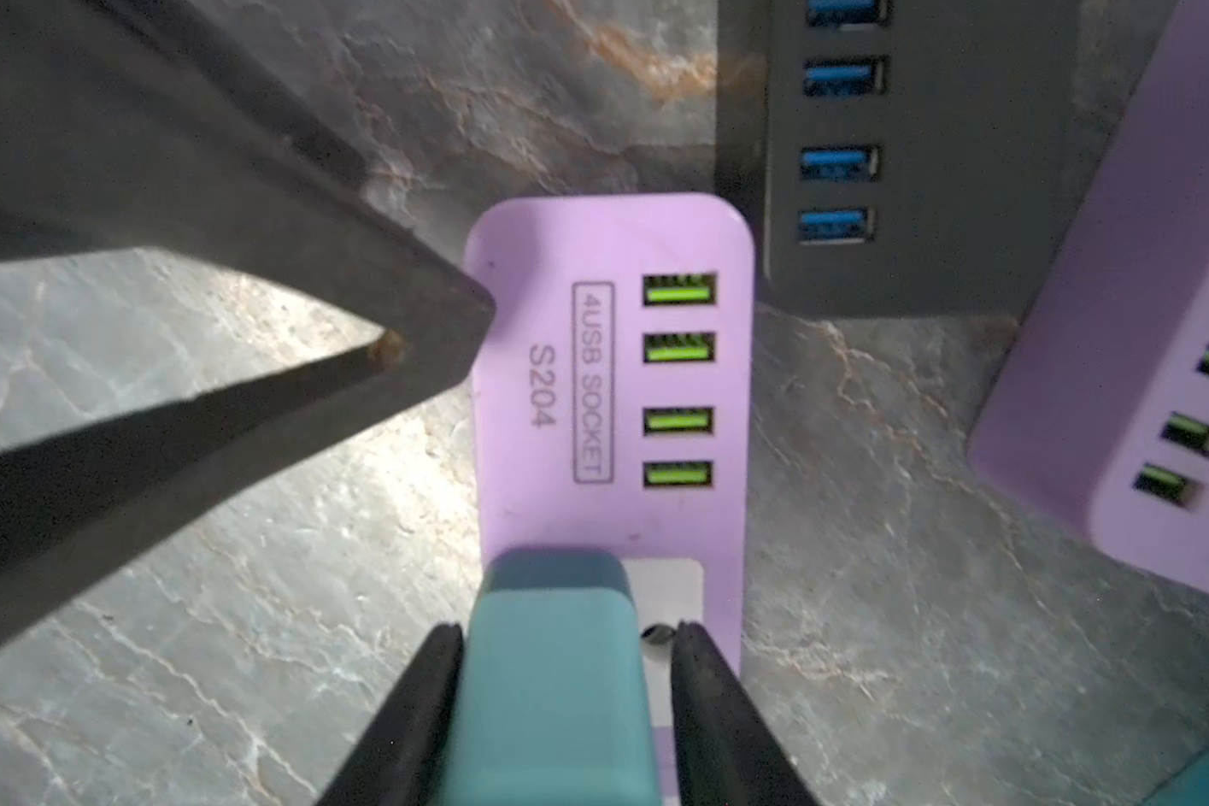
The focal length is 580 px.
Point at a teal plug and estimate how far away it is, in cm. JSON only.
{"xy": [548, 769], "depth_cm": 6.4}
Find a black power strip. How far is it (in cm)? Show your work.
Position in the image: (924, 21)
Edges: (769, 61), (1071, 83)
Size in pixels = sqrt((1071 - 769)**2 + (83 - 61)**2) = 303 px
Real size ~ 4.8 cm
Depth = focal length * real size / size in pixels = 580 * 4.8 / 303 = 9.2 cm
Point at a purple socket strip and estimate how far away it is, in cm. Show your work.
Position in the image: (565, 256)
Edges: (476, 423), (747, 433)
Size in pixels = sqrt((747 - 476)**2 + (433 - 423)**2) = 271 px
Real size ~ 4.8 cm
Depth = focal length * real size / size in pixels = 580 * 4.8 / 271 = 10.3 cm
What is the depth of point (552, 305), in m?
0.098
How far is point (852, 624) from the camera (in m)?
0.143
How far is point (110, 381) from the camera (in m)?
0.133
